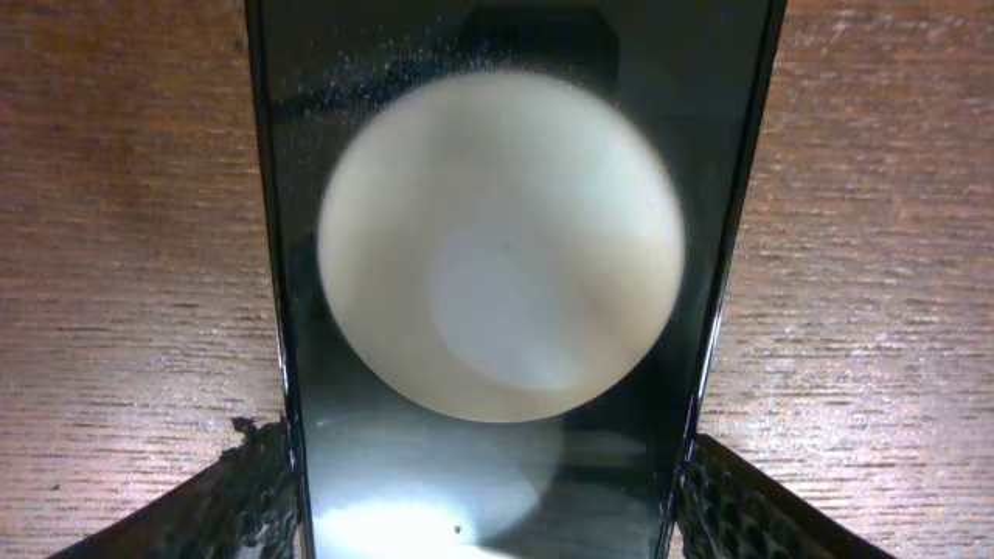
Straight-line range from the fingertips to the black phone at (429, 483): 1.4 cm.
